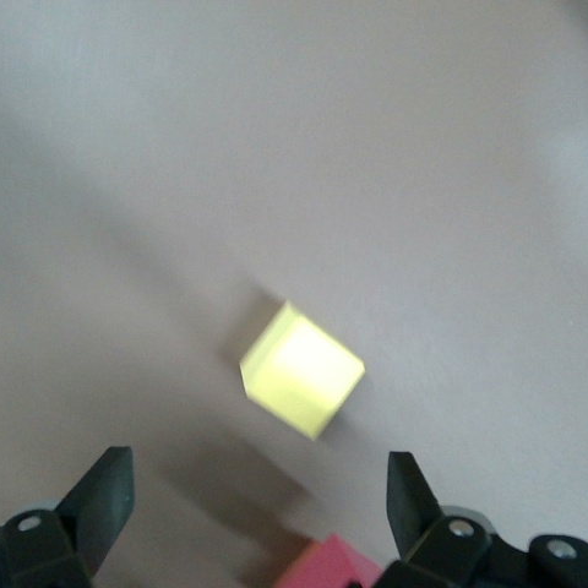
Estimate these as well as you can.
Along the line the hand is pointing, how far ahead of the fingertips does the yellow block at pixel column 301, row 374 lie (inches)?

6.4 inches.

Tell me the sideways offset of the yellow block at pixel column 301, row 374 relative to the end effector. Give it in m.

Right by 0.018 meters.

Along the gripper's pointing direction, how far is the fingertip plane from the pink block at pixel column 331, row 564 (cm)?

20.6 centimeters.

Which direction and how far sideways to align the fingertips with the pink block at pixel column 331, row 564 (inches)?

Right by 1.7 inches.

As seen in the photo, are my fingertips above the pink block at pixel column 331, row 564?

Yes.

